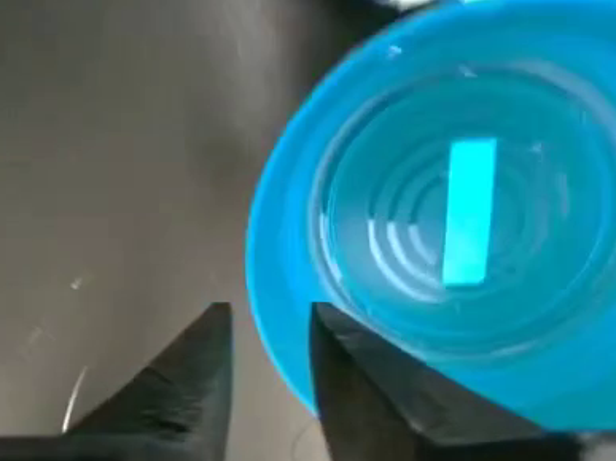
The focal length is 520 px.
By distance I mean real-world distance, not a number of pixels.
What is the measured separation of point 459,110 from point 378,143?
0.071 ft

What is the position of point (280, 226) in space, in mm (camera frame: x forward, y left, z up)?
(137, 7, 1)

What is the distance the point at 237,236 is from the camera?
0.590 feet

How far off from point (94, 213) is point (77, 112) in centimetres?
3.6

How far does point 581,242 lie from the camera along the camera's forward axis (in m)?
0.153

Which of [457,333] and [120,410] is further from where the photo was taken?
[457,333]

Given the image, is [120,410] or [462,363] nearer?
[120,410]

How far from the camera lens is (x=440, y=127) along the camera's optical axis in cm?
14.4

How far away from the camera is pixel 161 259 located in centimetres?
18.4

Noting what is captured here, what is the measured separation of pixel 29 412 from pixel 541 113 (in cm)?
22.1

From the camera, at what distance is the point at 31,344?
0.199 m

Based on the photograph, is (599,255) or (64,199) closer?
(599,255)

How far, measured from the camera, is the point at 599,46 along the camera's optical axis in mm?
123

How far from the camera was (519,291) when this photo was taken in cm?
16.2

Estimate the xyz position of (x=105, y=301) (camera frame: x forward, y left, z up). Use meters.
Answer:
(0.191, 0.078, -0.027)

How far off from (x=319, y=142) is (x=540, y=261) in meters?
0.074

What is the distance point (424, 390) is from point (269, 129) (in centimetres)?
11.5

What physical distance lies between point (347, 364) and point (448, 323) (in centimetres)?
9.1

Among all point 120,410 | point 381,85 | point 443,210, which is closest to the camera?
point 120,410

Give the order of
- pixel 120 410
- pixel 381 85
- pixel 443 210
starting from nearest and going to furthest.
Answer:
pixel 120 410 → pixel 381 85 → pixel 443 210

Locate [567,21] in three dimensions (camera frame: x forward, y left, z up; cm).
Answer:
(11.7, -5.3, 4.3)

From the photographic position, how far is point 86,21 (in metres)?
0.162

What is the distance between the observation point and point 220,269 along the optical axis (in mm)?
184
